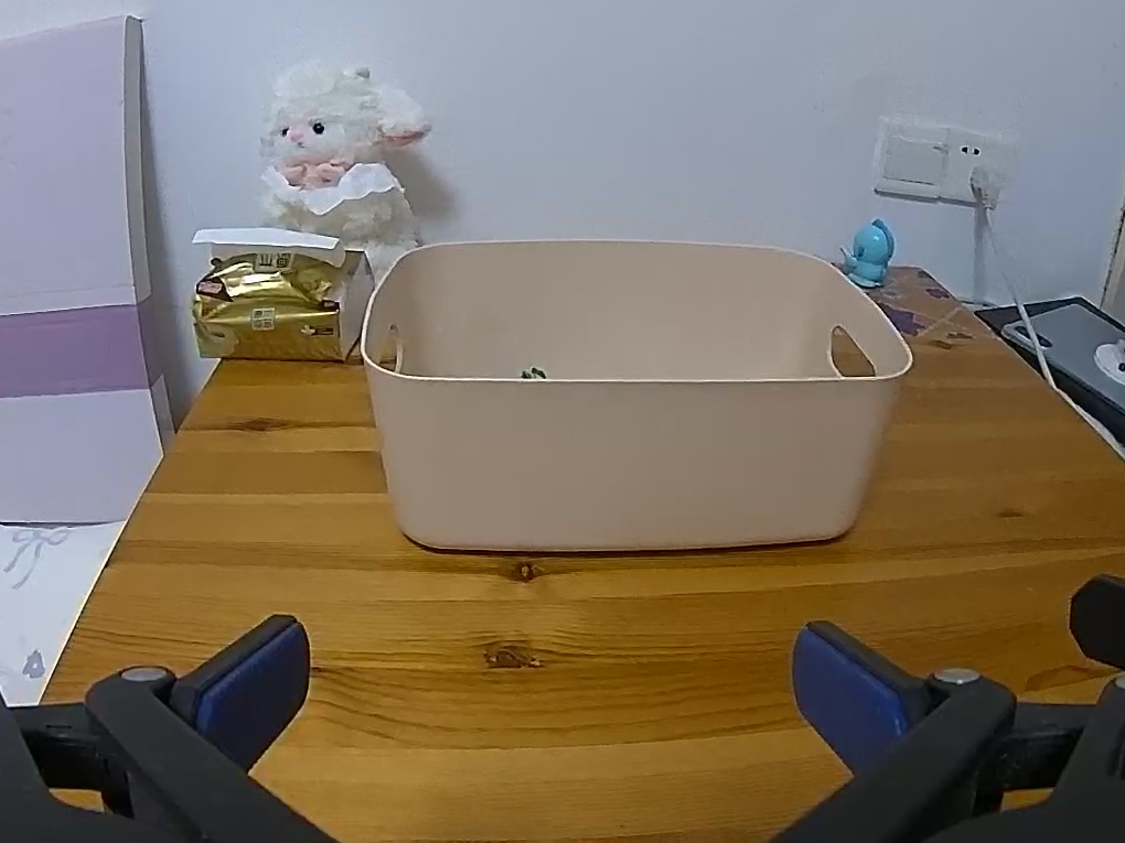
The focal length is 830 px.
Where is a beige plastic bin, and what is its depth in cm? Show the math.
Pixel: (630, 428)
Endpoints: (370, 396), (898, 396)
Apparent size = 898 - 370 = 528 px
Real size ≈ 27.3 cm
Distance from the camera = focal length * real size / apparent size = 830 * 27.3 / 528 = 42.9 cm
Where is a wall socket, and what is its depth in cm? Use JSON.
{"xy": [944, 158], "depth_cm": 85.1}
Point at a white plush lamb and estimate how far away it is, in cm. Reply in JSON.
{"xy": [340, 170], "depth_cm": 70.9}
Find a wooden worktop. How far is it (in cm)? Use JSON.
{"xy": [642, 670], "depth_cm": 39.4}
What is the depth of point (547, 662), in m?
0.40
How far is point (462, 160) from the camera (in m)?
0.83
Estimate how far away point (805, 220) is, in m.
0.89
